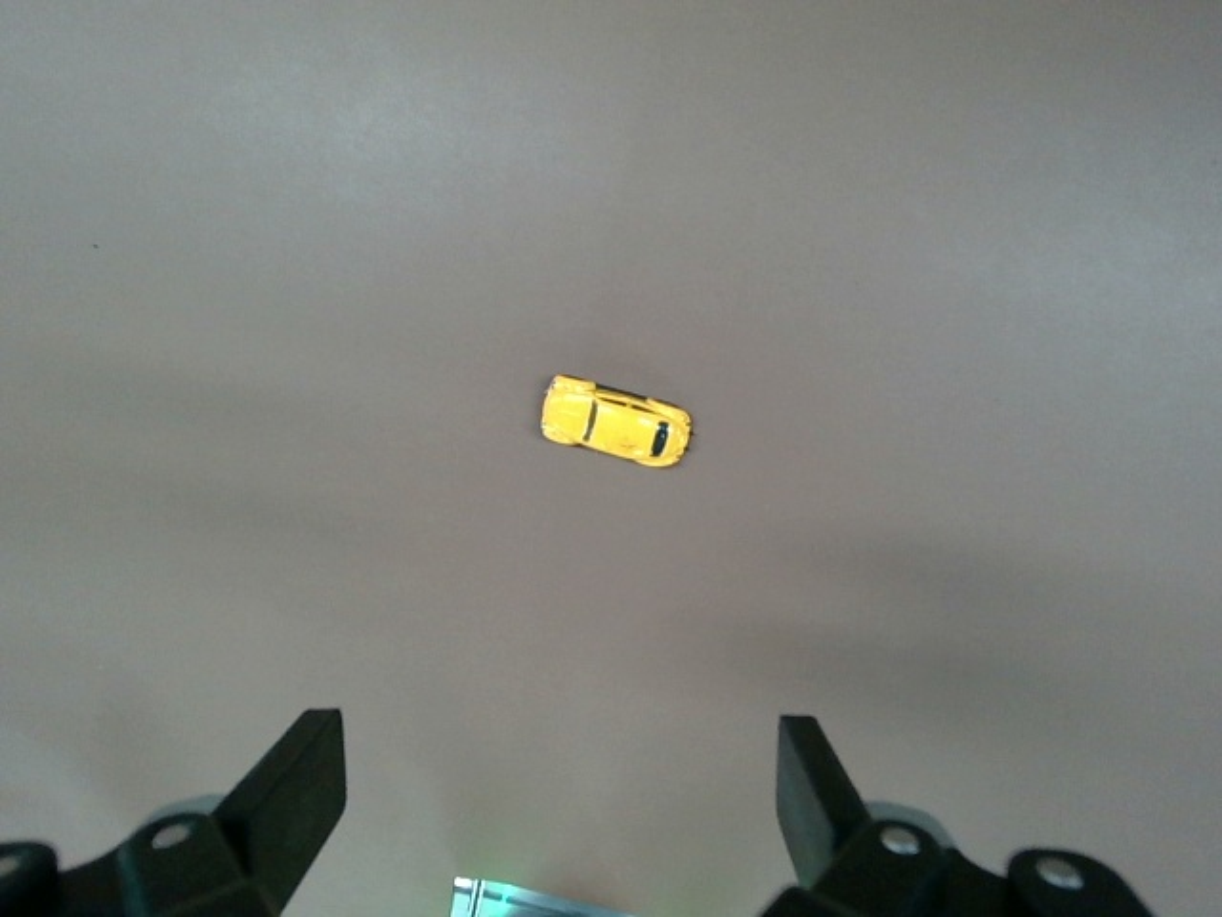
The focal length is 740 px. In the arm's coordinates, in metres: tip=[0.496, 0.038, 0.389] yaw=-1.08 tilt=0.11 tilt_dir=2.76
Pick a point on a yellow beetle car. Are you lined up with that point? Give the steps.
Yellow beetle car: pixel (646, 430)
Where the gripper would land: (640, 448)
Gap right in the picture ≈ 0.005 m
Gap up in the picture ≈ 0.013 m
Picture right, in the arm's axes = (cos(yaw), sin(yaw)) = (cos(-1.08), sin(-1.08)) = (0.471, -0.882)
Picture up, in the arm's axes = (-sin(yaw), cos(yaw)) = (0.882, 0.471)
Move = gap right × picture right + gap up × picture up = 0.005 × (0.471, -0.882) + 0.013 × (0.882, 0.471) = (0.014, 0.002) m
New position = tip + move = (0.496, 0.038) + (0.014, 0.002) = (0.510, 0.040) m
Distance to move = √(0.014² + 0.002²) = 0.014 m
Lined up (within 0.02 m)? 0.014 < 0.02, so yes
